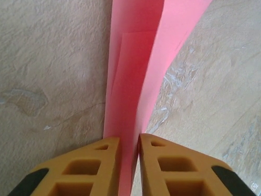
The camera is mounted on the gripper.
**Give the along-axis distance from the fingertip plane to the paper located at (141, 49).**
1.0cm

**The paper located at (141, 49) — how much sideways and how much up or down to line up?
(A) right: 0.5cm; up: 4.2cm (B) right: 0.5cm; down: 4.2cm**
(A)

